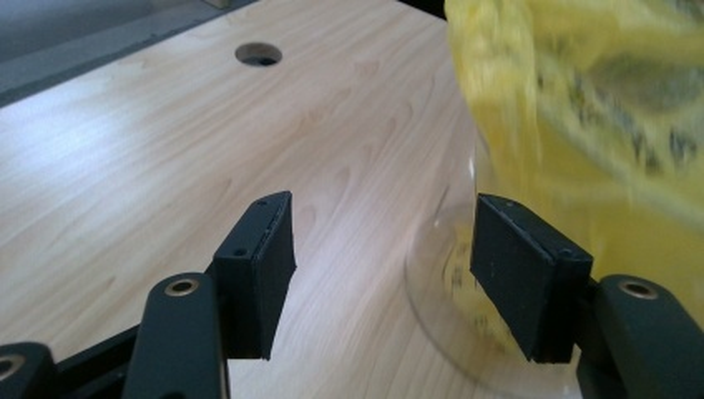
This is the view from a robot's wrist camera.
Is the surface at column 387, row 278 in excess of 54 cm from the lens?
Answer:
No.
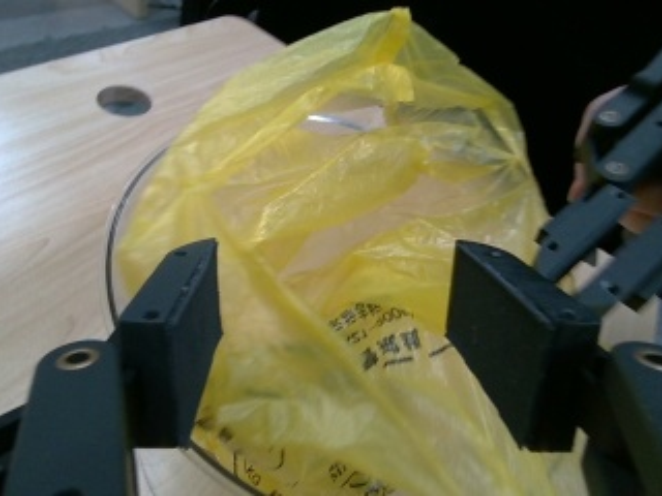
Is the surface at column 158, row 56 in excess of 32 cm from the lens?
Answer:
Yes.
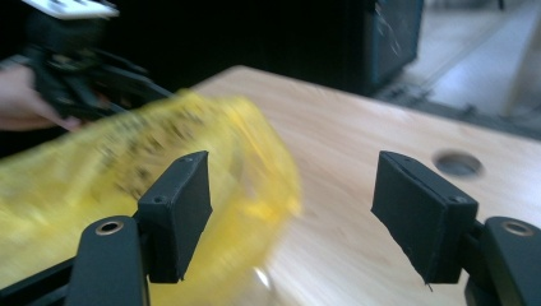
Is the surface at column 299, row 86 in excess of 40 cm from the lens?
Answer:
Yes.
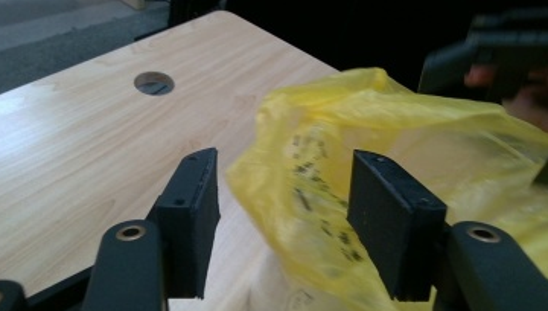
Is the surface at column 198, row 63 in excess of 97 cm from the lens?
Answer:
No.
